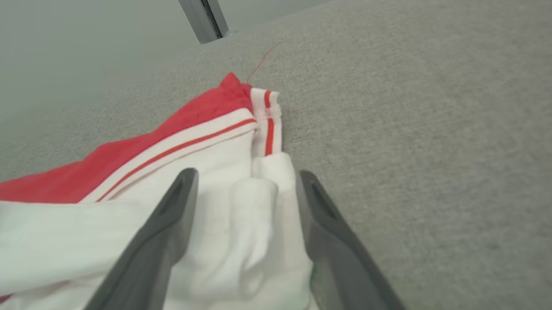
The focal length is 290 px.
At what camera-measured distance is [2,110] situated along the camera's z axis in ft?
2.094

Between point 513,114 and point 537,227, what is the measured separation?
5.2 centimetres

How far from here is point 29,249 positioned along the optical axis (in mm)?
98

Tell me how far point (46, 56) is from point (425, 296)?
747mm

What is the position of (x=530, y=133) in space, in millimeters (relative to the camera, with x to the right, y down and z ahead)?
(98, -8, 115)

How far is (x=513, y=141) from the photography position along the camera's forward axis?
0.378 feet

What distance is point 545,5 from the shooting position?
0.170 meters

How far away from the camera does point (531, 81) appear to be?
0.435 feet

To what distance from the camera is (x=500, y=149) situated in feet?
0.373

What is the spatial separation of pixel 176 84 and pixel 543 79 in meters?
0.217

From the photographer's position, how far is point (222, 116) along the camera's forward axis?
139mm

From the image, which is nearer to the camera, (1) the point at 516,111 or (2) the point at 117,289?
(2) the point at 117,289

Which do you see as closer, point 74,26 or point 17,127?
point 17,127

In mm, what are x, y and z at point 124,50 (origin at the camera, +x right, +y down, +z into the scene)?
(-310, -216, 559)

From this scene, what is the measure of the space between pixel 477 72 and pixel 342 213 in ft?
0.329

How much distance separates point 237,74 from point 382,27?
103mm

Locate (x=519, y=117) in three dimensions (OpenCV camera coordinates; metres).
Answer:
(0.098, -0.015, 0.122)

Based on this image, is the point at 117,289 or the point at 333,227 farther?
the point at 333,227

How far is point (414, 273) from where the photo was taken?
0.302 ft

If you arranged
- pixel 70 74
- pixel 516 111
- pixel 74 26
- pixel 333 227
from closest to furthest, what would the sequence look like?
pixel 333 227 → pixel 516 111 → pixel 74 26 → pixel 70 74

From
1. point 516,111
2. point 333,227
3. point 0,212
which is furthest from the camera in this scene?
point 516,111

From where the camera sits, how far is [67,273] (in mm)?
97

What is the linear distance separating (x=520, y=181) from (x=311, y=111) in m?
0.090
